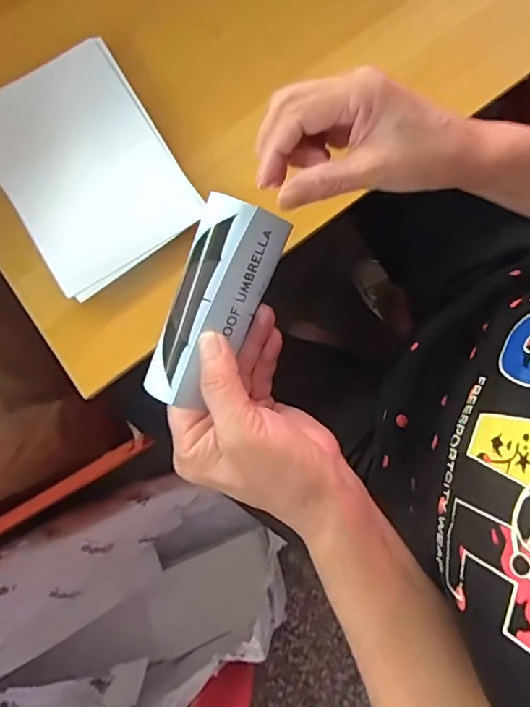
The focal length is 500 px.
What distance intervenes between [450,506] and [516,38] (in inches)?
16.17

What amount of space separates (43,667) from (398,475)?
0.661m

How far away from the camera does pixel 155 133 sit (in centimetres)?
38.8

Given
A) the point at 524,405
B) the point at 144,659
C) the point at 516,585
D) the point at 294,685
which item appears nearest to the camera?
the point at 516,585

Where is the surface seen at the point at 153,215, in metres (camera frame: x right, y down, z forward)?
(-0.087, -0.111, 0.388)

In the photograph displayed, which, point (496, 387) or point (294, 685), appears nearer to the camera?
point (496, 387)

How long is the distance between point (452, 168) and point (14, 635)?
2.698 ft

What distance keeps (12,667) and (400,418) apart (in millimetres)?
671

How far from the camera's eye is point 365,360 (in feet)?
1.767

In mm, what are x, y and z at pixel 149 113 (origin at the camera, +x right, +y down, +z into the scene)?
(-95, -198, 392)

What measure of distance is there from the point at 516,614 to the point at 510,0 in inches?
19.02

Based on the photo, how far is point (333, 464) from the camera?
0.292m

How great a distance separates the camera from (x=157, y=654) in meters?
0.849

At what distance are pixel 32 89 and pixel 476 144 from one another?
35.5 cm

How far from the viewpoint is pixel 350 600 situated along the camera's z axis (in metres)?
0.294

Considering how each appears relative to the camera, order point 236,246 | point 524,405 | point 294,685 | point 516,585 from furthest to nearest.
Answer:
point 294,685
point 236,246
point 524,405
point 516,585

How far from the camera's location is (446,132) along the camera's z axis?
0.812 ft

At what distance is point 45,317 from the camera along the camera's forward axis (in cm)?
40.6

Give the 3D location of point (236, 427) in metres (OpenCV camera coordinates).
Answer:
(-0.013, 0.035, 0.264)

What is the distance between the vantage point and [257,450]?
0.266 metres

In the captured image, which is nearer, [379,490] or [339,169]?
[339,169]

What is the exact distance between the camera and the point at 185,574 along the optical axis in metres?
0.888

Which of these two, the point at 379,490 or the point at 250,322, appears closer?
the point at 250,322
